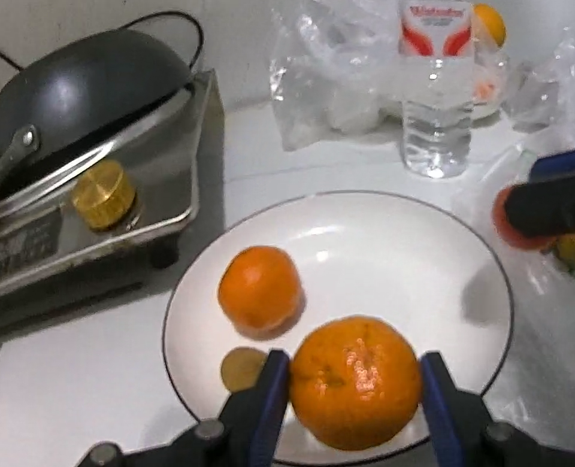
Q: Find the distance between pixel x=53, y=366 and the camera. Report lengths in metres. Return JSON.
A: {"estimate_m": 0.216}
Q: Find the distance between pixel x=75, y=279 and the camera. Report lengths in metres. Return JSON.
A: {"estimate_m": 0.249}
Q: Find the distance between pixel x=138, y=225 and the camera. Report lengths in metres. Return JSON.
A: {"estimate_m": 0.204}
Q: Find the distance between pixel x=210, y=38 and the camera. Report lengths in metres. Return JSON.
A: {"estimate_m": 0.532}
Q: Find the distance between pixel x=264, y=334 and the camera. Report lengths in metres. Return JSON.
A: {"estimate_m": 0.192}
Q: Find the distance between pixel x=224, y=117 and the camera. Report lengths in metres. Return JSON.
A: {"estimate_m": 0.568}
